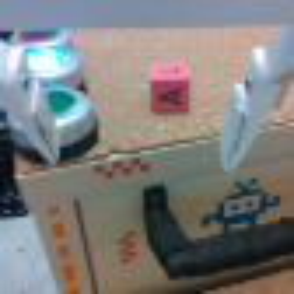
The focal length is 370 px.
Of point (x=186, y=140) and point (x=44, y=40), point (x=186, y=140) is lower.
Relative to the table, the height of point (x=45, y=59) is 4.5 cm.
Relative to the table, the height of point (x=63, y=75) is 3.5 cm.
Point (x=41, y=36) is 3.9 cm above the table.
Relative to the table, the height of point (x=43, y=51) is 4.7 cm.
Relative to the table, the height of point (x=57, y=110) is 2.4 cm.
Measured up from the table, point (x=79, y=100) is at 3.7 cm.
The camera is 19.3 cm above the table.
